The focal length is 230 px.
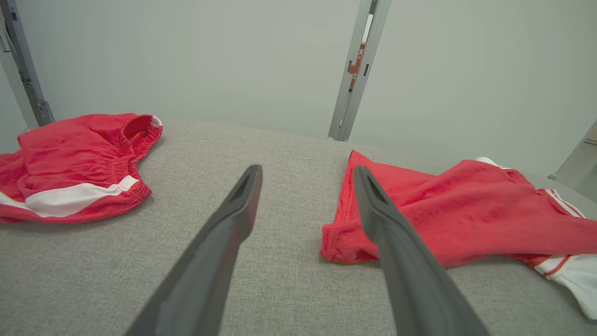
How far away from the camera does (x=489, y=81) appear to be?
71.5 centimetres

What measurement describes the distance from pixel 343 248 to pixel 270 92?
0.624 m

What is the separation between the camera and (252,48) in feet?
2.213

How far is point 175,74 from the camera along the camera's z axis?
712 millimetres

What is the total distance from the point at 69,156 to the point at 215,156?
17.4cm

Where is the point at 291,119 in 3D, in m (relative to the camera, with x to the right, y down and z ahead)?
(-0.022, -0.142, 0.784)

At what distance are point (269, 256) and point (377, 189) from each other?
0.532 ft

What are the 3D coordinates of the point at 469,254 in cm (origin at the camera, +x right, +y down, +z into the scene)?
(17.2, 9.4, 22.2)

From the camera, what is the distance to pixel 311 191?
306mm

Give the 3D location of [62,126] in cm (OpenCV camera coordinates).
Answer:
(-33.6, -4.9, 30.9)

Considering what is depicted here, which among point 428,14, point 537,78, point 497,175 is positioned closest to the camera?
point 497,175

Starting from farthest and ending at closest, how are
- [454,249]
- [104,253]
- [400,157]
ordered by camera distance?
1. [400,157]
2. [454,249]
3. [104,253]

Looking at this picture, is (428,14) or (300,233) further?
(428,14)

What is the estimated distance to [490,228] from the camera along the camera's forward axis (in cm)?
25.3

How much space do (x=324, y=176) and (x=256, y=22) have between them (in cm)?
53.7

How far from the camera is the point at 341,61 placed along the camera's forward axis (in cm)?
69.2

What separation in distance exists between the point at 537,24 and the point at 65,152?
1.133 m

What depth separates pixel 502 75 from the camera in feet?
2.313

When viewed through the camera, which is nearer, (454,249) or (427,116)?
(454,249)

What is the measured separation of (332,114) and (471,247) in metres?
0.605

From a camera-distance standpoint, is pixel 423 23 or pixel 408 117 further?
pixel 408 117

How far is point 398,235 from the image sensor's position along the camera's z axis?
6.9 centimetres

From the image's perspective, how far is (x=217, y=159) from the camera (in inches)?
13.37
